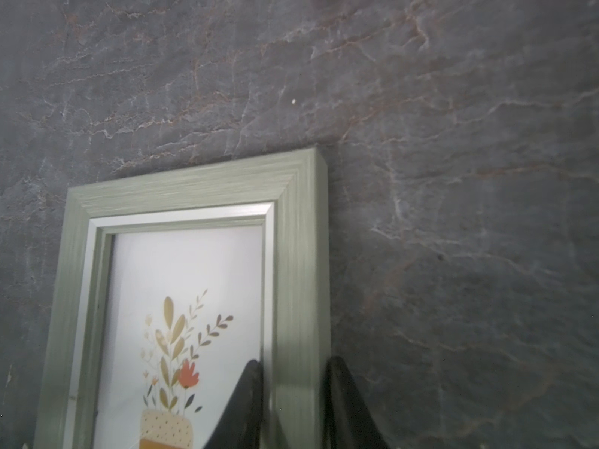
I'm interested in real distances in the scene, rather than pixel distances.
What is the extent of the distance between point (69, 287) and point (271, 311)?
11.5 cm

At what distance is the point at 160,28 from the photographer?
165mm

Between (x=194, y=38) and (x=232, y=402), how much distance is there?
7.01 inches

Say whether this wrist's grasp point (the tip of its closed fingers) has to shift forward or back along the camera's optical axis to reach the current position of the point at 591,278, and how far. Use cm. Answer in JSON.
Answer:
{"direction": "back", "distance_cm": 1.9}

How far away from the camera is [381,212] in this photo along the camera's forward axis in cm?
10.0

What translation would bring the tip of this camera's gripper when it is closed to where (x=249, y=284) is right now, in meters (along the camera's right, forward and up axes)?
(-0.021, 0.012, 0.027)

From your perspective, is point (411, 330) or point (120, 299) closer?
point (411, 330)

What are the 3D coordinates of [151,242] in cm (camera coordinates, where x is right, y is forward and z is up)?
(-7.6, 12.8, -0.9)

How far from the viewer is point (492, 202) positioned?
0.288 feet

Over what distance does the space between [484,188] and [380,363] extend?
0.07 metres

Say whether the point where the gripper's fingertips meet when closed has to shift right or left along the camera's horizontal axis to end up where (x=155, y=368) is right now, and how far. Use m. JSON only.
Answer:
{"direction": "left", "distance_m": 0.066}

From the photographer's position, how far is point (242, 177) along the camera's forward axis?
104 mm

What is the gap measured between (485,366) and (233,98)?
0.15 metres

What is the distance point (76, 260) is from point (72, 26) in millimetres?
202

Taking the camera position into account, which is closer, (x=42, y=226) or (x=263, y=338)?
(x=263, y=338)

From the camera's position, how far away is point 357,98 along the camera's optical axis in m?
0.11

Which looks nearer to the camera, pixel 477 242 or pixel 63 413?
pixel 477 242

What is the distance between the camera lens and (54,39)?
0.702 feet

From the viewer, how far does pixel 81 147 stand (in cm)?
17.8

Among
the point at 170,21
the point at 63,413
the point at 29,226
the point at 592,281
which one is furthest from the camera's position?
the point at 29,226

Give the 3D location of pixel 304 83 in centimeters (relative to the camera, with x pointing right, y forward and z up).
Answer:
(0.2, 12.0, 6.3)

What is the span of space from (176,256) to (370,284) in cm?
9.1

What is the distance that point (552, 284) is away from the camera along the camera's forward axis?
7.9cm

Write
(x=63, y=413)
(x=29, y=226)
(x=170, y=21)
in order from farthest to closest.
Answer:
(x=29, y=226) > (x=170, y=21) > (x=63, y=413)

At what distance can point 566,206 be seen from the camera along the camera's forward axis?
8.1cm

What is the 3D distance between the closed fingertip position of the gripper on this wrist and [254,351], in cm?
1.9

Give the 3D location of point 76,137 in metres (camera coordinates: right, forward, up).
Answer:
(-0.164, 0.182, 0.060)
